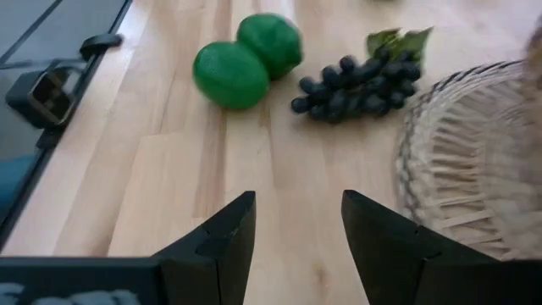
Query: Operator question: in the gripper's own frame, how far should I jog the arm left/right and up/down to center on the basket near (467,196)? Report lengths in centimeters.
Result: It's 14.9 centimeters right and 5.4 centimeters down.
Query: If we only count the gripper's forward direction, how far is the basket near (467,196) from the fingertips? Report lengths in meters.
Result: 0.099 meters along the approach axis.
